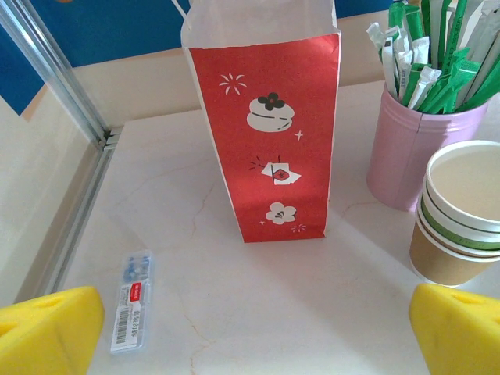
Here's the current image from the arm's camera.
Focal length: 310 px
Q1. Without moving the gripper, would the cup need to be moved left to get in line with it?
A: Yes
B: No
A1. A: Yes

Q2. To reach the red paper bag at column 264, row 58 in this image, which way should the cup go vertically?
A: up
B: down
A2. A: up

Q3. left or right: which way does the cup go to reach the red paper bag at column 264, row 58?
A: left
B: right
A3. A: left

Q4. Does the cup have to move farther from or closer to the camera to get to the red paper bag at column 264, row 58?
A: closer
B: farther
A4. A: closer

